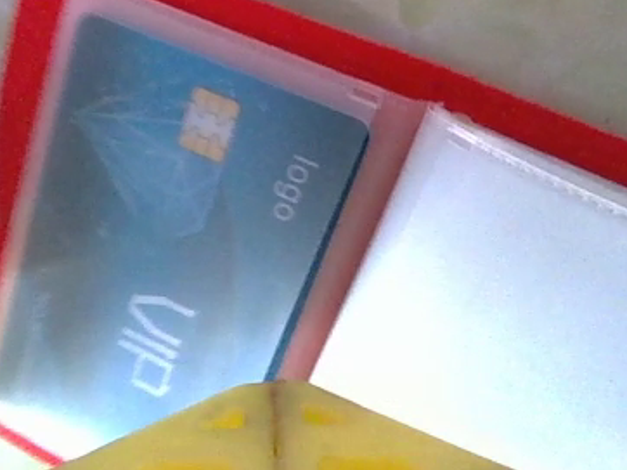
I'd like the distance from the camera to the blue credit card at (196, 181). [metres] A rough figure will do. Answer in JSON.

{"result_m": 0.11}

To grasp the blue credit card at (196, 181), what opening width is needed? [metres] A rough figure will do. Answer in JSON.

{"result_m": 0.05}

